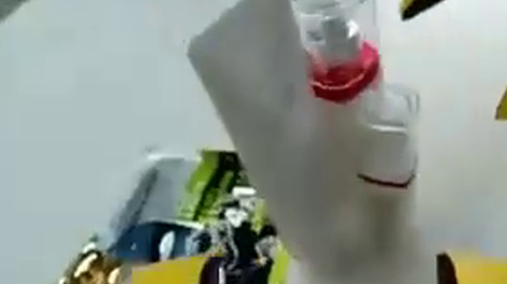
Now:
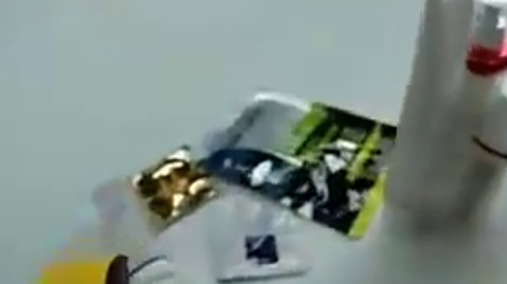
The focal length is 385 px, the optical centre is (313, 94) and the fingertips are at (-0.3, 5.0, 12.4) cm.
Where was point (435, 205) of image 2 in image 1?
[347, 243]
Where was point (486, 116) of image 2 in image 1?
[362, 147]
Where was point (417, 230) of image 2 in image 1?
[338, 271]
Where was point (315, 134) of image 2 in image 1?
[211, 188]
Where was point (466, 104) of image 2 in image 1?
[331, 140]
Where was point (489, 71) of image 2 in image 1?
[349, 95]
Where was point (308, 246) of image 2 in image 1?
out of view
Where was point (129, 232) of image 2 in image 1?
out of view
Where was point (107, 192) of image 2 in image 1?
out of view
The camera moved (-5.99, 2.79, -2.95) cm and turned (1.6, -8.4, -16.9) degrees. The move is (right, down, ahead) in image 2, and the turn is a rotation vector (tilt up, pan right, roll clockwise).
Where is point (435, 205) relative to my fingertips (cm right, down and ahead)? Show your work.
Match in image 1: (347, 243)
Lens distortion: too large to triangulate
Depth by eye ≈ 24.3 cm
Right of the camera ≈ 8.2 cm
Down from the camera ≈ 7.5 cm
From the fingertips = (right, down, depth) - fingertips = (8.2, 7.5, 24.3) - (-0.3, 5.0, 12.4) = (8.5, 2.5, 11.9) cm
Would the fingertips close on that exact spot? no
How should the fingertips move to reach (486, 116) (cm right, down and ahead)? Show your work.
Match in image 1: (362, 147)
Lens distortion: too large to triangulate
Depth by eye ≈ 21.1 cm
Right of the camera ≈ 10.2 cm
Down from the camera ≈ 1.3 cm
From the fingertips = (right, down, depth) - fingertips = (10.2, 1.3, 21.1) - (-0.3, 5.0, 12.4) = (10.5, -3.7, 8.7) cm
Would the fingertips close on that exact spot? no
